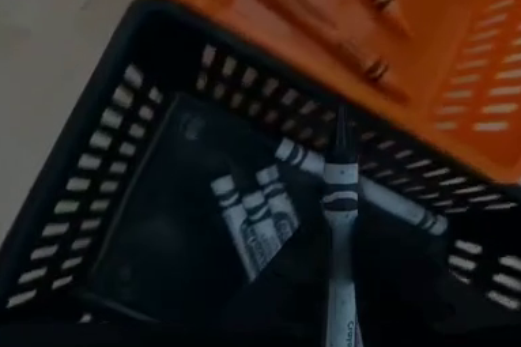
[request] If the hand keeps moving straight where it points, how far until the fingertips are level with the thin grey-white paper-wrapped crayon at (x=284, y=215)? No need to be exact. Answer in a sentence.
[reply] It's 5 centimetres.
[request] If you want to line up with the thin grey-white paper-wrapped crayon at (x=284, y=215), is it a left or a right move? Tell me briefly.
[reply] Left, no doubt.
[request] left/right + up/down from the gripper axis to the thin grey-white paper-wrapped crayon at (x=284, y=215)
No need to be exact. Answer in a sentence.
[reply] The gripper should go 2 centimetres to the left and 2 centimetres down.
